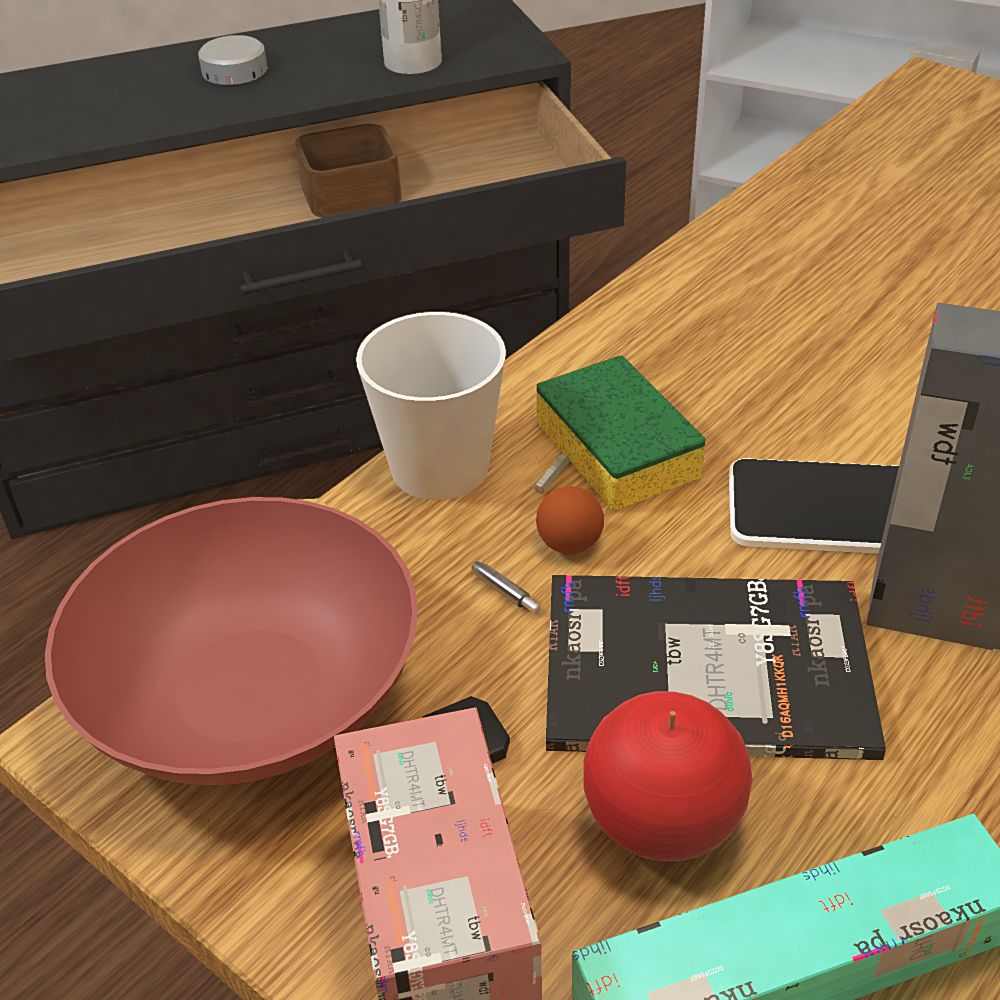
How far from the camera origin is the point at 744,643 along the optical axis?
28.03 inches

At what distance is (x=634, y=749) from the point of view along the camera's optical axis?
23.22 inches

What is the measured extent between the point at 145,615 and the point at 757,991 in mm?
380

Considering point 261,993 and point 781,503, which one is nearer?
point 261,993

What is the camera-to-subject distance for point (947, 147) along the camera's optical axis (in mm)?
1128

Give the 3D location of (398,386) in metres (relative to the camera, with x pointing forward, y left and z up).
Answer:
(0.827, 0.064, 0.071)

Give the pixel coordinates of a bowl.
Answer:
[232, 639]

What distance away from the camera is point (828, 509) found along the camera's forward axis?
78.9 cm

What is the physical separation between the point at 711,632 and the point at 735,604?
26 mm

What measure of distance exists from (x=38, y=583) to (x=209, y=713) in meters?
1.247

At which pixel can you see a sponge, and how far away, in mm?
(620, 431), 810 mm

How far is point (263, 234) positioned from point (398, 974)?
1.094 m

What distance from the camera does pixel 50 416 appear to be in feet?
5.854

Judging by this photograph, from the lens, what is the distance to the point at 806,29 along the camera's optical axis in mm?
1969

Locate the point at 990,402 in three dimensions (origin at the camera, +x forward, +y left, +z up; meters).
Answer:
(0.612, -0.228, 0.045)

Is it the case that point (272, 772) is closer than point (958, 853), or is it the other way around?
point (958, 853)

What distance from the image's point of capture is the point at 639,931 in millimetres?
557

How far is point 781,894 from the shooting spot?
568 millimetres

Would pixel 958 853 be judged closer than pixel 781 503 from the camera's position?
Yes
